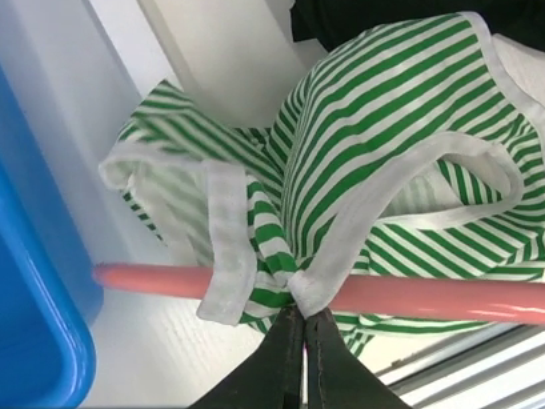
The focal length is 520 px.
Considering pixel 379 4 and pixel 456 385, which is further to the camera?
pixel 456 385

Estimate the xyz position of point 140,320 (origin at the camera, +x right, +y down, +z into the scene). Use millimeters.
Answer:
(-105, 93, 415)

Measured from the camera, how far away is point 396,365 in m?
0.41

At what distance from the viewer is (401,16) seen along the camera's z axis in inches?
13.31

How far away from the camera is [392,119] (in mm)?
265

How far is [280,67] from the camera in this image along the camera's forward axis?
388mm

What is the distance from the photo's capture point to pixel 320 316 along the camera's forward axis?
126 millimetres

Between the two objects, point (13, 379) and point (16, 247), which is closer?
point (16, 247)

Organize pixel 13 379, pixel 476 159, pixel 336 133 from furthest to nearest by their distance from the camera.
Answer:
pixel 13 379 → pixel 476 159 → pixel 336 133

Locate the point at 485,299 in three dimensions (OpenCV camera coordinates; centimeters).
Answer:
(6.0, 2.6, 14.1)

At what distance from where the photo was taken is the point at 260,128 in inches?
15.20

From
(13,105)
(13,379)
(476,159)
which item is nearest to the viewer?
(476,159)

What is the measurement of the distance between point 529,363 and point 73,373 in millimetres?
342

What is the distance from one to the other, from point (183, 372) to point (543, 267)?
0.933ft

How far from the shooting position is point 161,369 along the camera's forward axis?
0.42 metres

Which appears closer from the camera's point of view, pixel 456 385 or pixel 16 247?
pixel 16 247

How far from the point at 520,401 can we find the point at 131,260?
33.6 centimetres

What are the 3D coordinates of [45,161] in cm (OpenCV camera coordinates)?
(-16.9, -3.1, 40.1)

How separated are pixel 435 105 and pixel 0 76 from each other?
30.2 cm

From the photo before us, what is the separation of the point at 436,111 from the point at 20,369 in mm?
334

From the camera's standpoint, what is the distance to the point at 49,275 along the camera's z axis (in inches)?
11.32

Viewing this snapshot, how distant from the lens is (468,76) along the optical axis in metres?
0.29

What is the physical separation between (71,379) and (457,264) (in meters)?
0.24
